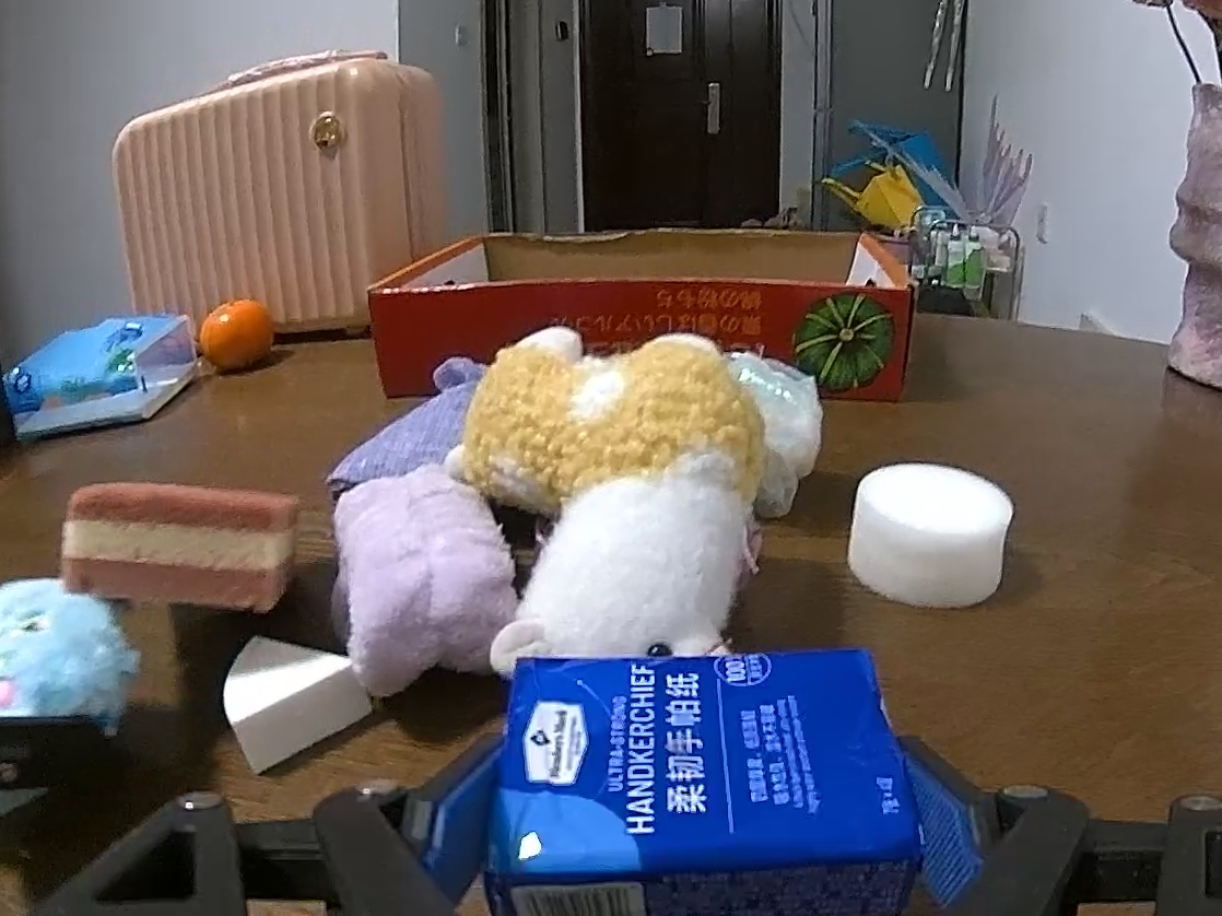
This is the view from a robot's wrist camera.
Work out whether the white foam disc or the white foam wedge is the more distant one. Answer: the white foam disc
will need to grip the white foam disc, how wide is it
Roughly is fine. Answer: 6 cm
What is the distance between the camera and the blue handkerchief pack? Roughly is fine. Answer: 12 cm
